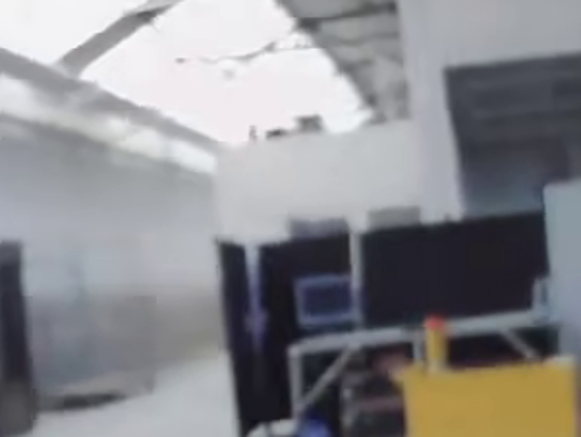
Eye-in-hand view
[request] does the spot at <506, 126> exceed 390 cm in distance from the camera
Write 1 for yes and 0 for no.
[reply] 1
